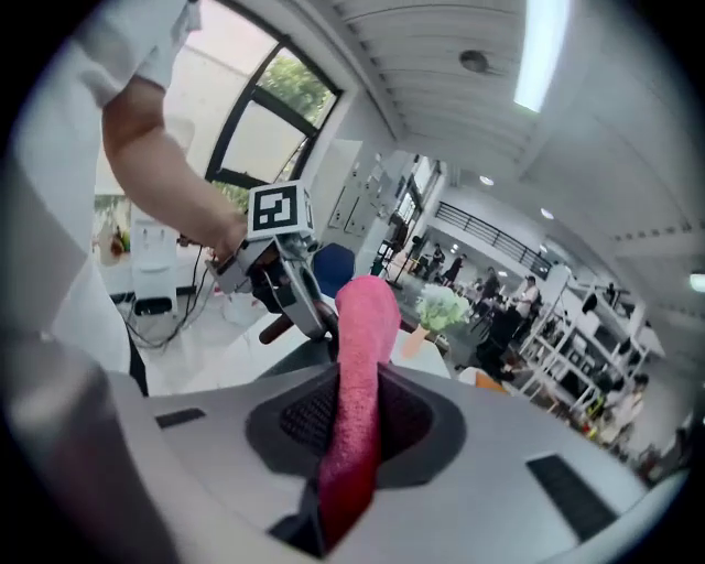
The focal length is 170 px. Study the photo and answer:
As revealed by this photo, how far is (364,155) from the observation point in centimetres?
146.2

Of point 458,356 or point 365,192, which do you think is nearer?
point 365,192

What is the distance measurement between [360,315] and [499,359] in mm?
2696

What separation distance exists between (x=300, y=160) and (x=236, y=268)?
2099 millimetres

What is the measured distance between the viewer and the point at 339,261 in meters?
1.65

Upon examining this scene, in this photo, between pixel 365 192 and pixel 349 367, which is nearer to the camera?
pixel 349 367

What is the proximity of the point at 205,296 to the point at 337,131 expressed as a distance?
209.9cm

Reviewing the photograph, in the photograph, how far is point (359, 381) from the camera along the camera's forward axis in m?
0.08

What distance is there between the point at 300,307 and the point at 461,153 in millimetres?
2986

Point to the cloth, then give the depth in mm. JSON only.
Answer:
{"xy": [359, 423], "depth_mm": 72}

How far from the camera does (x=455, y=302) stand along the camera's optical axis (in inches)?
20.59

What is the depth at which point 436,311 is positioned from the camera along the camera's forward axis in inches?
21.18

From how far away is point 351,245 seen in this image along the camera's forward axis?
2.16 metres

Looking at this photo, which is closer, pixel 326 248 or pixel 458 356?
pixel 326 248

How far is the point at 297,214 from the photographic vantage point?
16.5 centimetres

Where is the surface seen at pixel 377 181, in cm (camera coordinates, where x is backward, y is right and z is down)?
(-184.6, 22.1, -118.9)

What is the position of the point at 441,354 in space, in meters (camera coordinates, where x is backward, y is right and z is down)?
(-2.029, 1.123, 1.032)

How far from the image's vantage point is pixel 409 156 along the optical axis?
9.586 feet
